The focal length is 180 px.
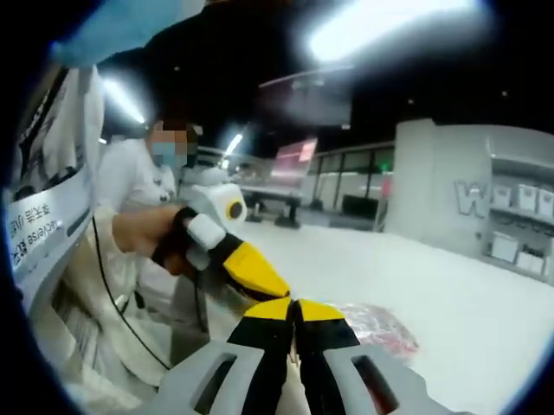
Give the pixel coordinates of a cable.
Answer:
(112, 301)

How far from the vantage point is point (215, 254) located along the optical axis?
0.427 feet

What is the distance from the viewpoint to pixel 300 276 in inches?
10.27

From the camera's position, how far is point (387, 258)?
1.455 ft

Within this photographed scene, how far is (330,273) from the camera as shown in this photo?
0.288 metres

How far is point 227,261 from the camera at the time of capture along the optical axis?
12.6 centimetres

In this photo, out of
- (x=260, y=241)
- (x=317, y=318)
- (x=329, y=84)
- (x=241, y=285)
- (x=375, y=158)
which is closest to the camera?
(x=317, y=318)

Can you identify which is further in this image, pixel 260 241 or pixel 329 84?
pixel 329 84

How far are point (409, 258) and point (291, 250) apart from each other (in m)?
0.394

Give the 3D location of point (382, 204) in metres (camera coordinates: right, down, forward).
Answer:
(2.130, -0.208, 3.693)

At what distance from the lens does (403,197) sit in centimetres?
329.6

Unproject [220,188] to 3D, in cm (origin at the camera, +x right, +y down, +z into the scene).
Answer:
(-8.1, -3.1, 21.3)

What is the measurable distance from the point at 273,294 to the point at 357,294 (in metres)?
0.155

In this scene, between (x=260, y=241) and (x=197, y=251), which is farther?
(x=260, y=241)

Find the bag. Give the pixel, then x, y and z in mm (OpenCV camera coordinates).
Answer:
(381, 330), at (94, 116, 137)

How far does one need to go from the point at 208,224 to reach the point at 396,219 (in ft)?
13.139

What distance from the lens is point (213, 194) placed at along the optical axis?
0.659 ft

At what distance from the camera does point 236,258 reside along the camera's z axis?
128mm

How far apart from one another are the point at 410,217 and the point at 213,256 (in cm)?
393.0
